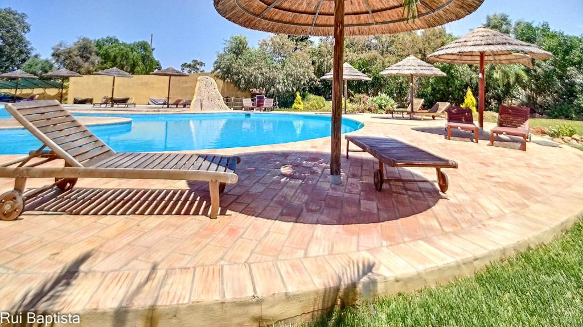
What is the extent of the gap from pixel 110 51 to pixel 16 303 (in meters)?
54.2

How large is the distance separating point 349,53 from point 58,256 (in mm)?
27046

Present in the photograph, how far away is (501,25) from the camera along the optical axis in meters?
34.3

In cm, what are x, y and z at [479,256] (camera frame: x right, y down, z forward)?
(128, 63, 194)

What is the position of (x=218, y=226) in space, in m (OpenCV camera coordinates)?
(-0.64, 0.56, 2.51)

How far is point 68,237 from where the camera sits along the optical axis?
2.23 m

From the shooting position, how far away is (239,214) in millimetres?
2807

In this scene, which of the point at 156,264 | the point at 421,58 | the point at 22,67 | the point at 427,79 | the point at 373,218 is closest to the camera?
the point at 156,264

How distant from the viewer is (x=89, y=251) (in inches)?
79.2

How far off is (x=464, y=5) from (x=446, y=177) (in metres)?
2.47

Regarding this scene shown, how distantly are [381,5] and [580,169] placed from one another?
4.30m

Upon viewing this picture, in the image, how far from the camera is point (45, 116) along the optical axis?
3.01 meters

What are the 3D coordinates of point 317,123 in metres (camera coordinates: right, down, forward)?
(1.55, -2.37, 16.69)

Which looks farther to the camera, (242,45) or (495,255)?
(242,45)

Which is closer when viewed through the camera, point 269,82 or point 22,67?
point 269,82

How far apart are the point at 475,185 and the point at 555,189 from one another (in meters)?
0.89

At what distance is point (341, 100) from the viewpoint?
388cm

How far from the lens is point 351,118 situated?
14891mm

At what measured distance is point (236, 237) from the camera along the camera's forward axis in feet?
7.51

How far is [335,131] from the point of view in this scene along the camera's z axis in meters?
3.80

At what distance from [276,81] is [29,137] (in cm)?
1712

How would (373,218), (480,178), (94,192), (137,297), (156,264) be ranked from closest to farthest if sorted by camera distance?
(137,297) → (156,264) → (373,218) → (94,192) → (480,178)

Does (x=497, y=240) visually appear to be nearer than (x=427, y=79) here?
Yes
